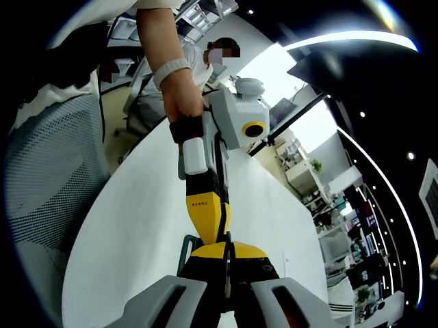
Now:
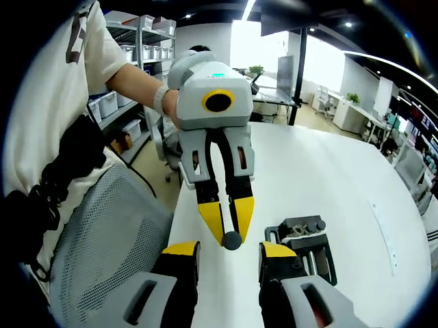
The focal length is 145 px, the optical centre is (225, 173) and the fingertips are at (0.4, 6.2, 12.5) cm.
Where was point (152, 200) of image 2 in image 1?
[101, 152]
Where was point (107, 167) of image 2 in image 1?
[83, 92]
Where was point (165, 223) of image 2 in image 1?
[98, 181]
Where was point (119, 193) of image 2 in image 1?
[76, 127]
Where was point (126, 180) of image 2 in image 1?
[90, 116]
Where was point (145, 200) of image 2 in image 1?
[94, 148]
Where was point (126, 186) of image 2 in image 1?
[87, 123]
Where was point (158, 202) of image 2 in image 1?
[102, 155]
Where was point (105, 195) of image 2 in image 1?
[64, 120]
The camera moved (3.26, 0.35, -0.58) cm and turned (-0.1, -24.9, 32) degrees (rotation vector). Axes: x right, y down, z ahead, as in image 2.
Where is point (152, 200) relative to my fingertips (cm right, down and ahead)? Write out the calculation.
In image 1: (101, 152)
Lens distortion: too large to triangulate
Depth by eye ≈ 25.3 cm
Right of the camera ≈ -14.0 cm
Down from the camera ≈ 5.3 cm
From the fingertips = (right, down, depth) - fingertips = (-14.0, 5.3, 25.3) - (0.4, 6.2, 12.5) = (-14.4, -0.9, 12.8) cm
Between the fingers? no
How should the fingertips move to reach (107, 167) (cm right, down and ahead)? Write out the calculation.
In image 1: (83, 92)
Lens distortion: too large to triangulate
Depth by eye ≈ 18.3 cm
Right of the camera ≈ -19.7 cm
Down from the camera ≈ -0.9 cm
From the fingertips = (right, down, depth) - fingertips = (-19.7, -0.9, 18.3) - (0.4, 6.2, 12.5) = (-20.1, -7.1, 5.8) cm
Between the fingers? no
